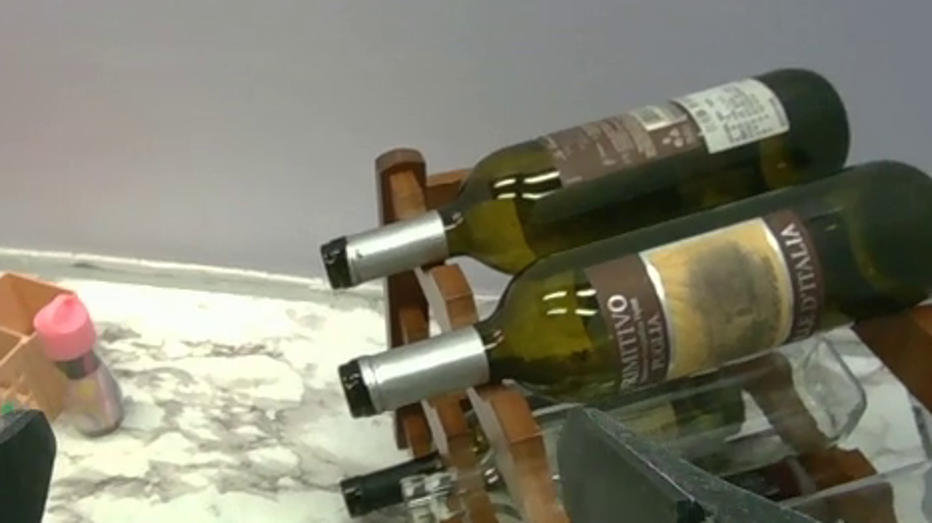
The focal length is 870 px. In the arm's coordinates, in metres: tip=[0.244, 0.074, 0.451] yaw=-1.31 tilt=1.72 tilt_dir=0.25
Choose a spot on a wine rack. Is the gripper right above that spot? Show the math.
Wine rack: at (505, 436)
Spot straight below the gripper: below the picture
Gap right in the picture ~ 0.063 m
Gap up in the picture ~ 0.149 m
Picture right, in the arm's axes = (cos(yaw), sin(yaw)) = (cos(-1.31), sin(-1.31)) = (0.258, -0.966)
Picture up, in the arm's axes = (-sin(yaw), cos(yaw)) = (0.966, 0.258)
Move = gap right * picture right + gap up * picture up = 0.063 * (0.258, -0.966) + 0.149 * (0.966, 0.258) = (0.160, -0.022) m
Goal = tip + move = (0.244, 0.074) + (0.160, -0.022) = (0.404, 0.052) m
Length of the move = sqrt(0.160**2 + (-0.022)**2) = 0.162 m
Lined up (within 0.02 m)? 0.162 >= 0.02, so no
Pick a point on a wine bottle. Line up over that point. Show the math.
Wine bottle: at (685, 300)
Spot straight below the gripper: below the picture
Gap right in the picture ~ 0.148 m
Gap up in the picture ~ 0.193 m
Picture right, in the arm's axes = (cos(yaw), sin(yaw)) = (cos(-1.31), sin(-1.31)) = (0.258, -0.966)
Picture up, in the arm's axes = (-sin(yaw), cos(yaw)) = (0.966, 0.258)
Move = gap right * picture right + gap up * picture up = 0.148 * (0.258, -0.966) + 0.193 * (0.966, 0.258) = (0.225, -0.093) m
Goal = tip + move = (0.244, 0.074) + (0.225, -0.093) = (0.469, -0.019) m
Length of the move = sqrt(0.225**2 + (-0.093)**2) = 0.243 m
Lined up before the move (within 0.02 m)? 0.243 >= 0.02, so no
